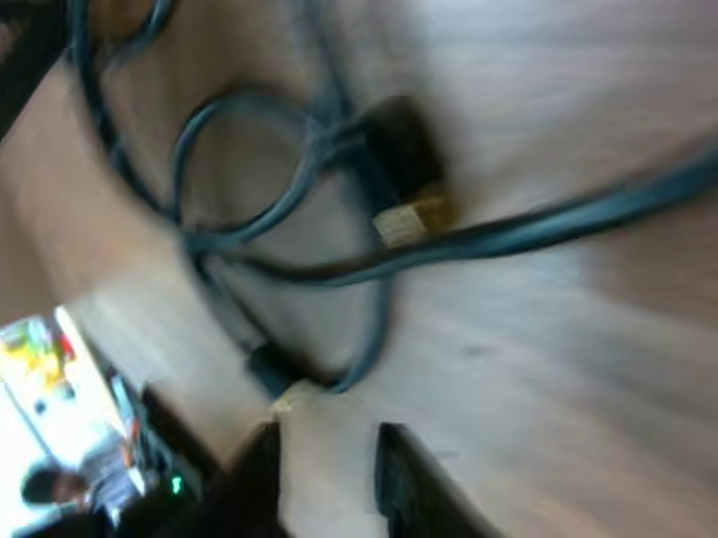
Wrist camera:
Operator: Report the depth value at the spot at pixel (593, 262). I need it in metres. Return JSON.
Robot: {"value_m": 0.091}
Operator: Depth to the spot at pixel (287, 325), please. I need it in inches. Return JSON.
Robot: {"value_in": 7.7}
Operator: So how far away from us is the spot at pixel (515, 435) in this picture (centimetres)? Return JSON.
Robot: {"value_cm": 12.8}
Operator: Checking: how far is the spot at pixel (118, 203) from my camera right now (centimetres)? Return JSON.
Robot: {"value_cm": 29.2}
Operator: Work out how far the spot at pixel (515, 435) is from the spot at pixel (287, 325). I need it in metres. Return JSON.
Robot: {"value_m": 0.099}
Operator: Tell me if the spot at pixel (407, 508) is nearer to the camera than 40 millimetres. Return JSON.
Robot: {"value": false}
